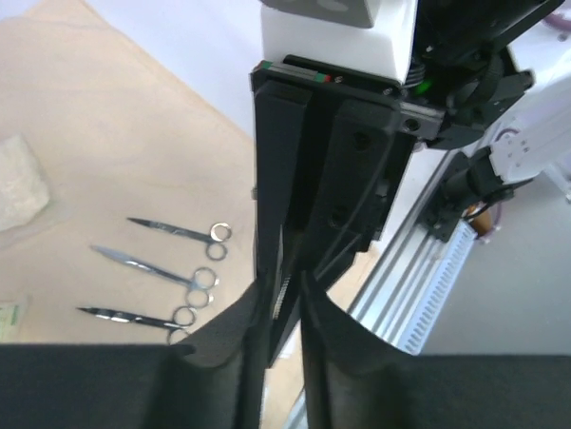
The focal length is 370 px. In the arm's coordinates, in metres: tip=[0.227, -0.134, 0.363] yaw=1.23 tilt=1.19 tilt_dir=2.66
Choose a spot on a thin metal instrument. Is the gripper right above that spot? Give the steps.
Thin metal instrument: at (205, 280)
Where the gripper would land: (270, 288)
Gap right in the picture ~ 0.012 m (as if seen from straight overhead; perspective puts the point's pixel left of the landing spot)
Gap up in the picture ~ 0.060 m
Picture right, in the arm's axes = (cos(yaw), sin(yaw)) = (cos(1.23), sin(1.23)) = (0.334, 0.942)
Picture up, in the arm's axes = (-sin(yaw), cos(yaw)) = (-0.942, 0.334)
Move = gap right * picture right + gap up * picture up = 0.012 * (0.334, 0.942) + 0.060 * (-0.942, 0.334) = (-0.053, 0.031) m
Target = tip + move = (0.227, -0.134) + (-0.053, 0.031) = (0.174, -0.103) m
Distance to move = sqrt((-0.053)**2 + 0.031**2) = 0.061 m
Lined up (within 0.02 m)? 0.061 >= 0.02, so no
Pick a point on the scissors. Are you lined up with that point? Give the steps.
Scissors: at (219, 233)
Where the gripper would land: (270, 288)
Gap right in the picture ~ 0.026 m (as if seen from straight overhead; perspective puts the point's pixel left of the landing spot)
Gap up in the picture ~ 0.125 m
Picture right, in the arm's axes = (cos(yaw), sin(yaw)) = (cos(1.23), sin(1.23)) = (0.334, 0.942)
Picture up, in the arm's axes = (-sin(yaw), cos(yaw)) = (-0.942, 0.334)
Move = gap right * picture right + gap up * picture up = 0.026 * (0.334, 0.942) + 0.125 * (-0.942, 0.334) = (-0.109, 0.066) m
Target = tip + move = (0.227, -0.134) + (-0.109, 0.066) = (0.118, -0.068) m
Distance to move = sqrt((-0.109)**2 + 0.066**2) = 0.127 m
Lined up (within 0.02 m)? 0.127 >= 0.02, so no
